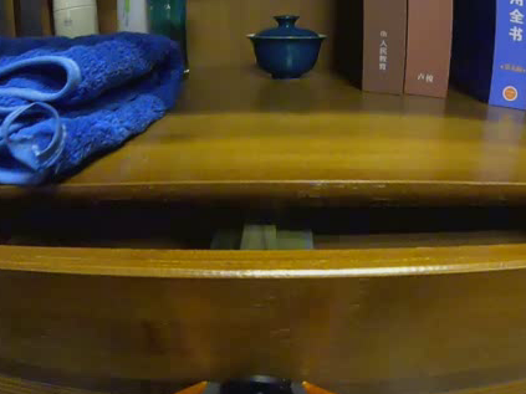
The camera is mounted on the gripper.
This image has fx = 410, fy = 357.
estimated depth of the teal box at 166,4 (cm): 32.9
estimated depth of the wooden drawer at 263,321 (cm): 11.4
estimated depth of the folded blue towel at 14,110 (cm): 15.5
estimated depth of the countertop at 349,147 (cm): 19.2
